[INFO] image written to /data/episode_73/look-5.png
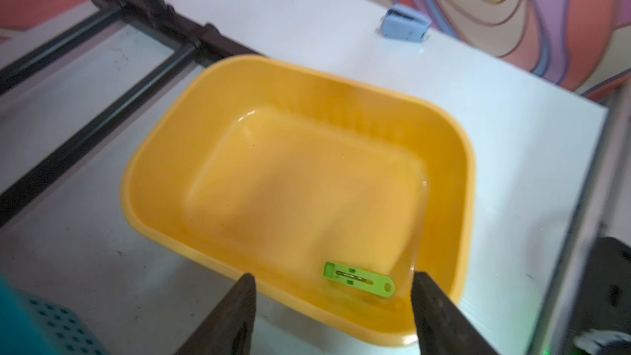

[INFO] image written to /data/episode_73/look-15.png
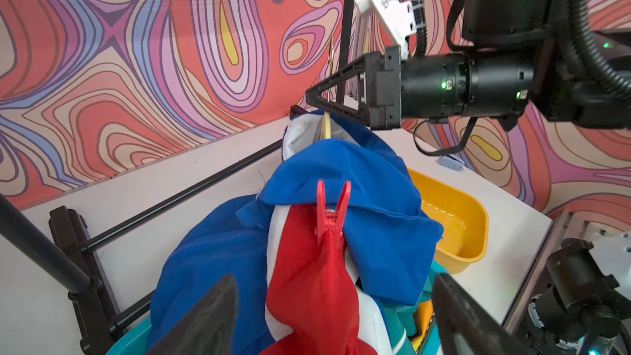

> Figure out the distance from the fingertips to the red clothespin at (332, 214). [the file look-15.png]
105 millimeters
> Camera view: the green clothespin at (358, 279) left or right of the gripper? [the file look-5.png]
right
